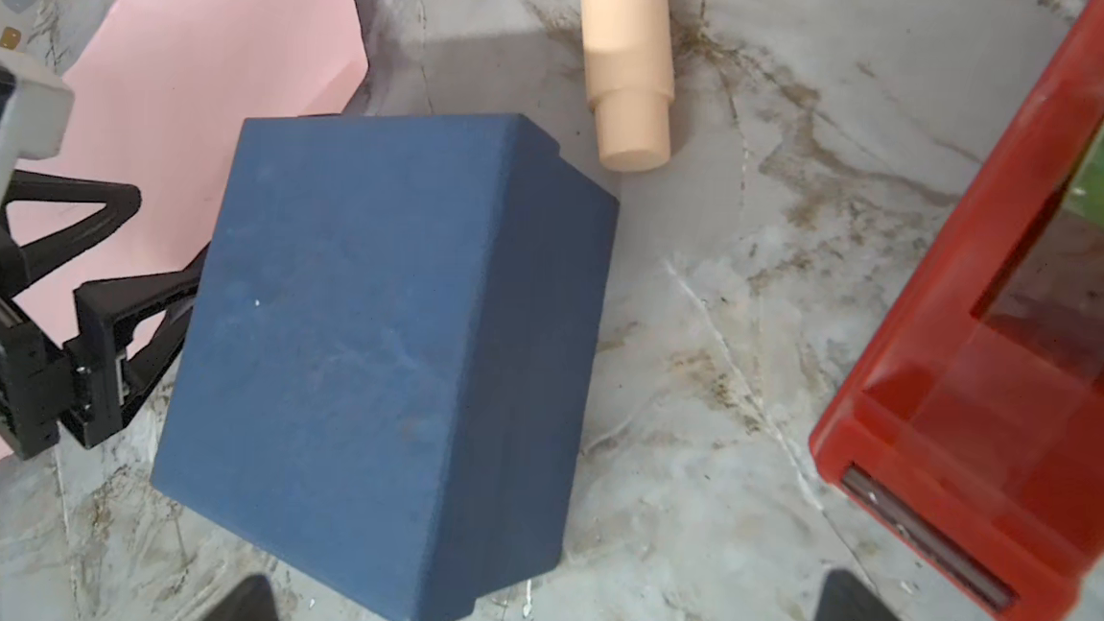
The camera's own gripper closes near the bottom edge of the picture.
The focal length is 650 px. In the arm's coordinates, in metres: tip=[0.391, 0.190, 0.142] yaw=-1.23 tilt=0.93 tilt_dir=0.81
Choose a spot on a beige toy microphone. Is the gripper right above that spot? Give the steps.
Beige toy microphone: at (622, 25)
Going straight down, the gripper lands at: (753, 534)
Error right in the picture ≈ -0.019 m
Error up in the picture ≈ 0.153 m
Picture right, in the arm's axes = (cos(yaw), sin(yaw)) = (cos(-1.23), sin(-1.23)) = (0.334, -0.942)
Picture up, in the arm's axes = (-sin(yaw), cos(yaw)) = (0.942, 0.334)
Move = error right × picture right + error up × picture up = -0.019 × (0.334, -0.942) + 0.153 × (0.942, 0.334) = (0.138, 0.069) m
Goal = tip + move = (0.391, 0.190) + (0.138, 0.069) = (0.529, 0.259) m
Length of the move = √(0.138² + 0.069²) = 0.154 m
Lined up (within 0.02 m)? 0.154 ≥ 0.02, so no
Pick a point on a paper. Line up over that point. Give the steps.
Paper: at (231, 37)
Going straight down, the gripper lands at: (753, 534)
Error right in the picture ≈ -0.294 m
Error up in the picture ≈ 0.262 m
Picture right, in the arm's axes = (cos(yaw), sin(yaw)) = (cos(-1.23), sin(-1.23)) = (0.334, -0.942)
Picture up, in the arm's axes = (-sin(yaw), cos(yaw)) = (0.942, 0.334)
Move = error right × picture right + error up × picture up = -0.294 × (0.334, -0.942) + 0.262 × (0.942, 0.334) = (0.149, 0.364) m
Goal = tip + move = (0.391, 0.190) + (0.149, 0.364) = (0.540, 0.554) m
Length of the move = √(0.149² + 0.364²) = 0.393 m
Lined up already (within 0.02 m)? 0.393 ≥ 0.02, so no
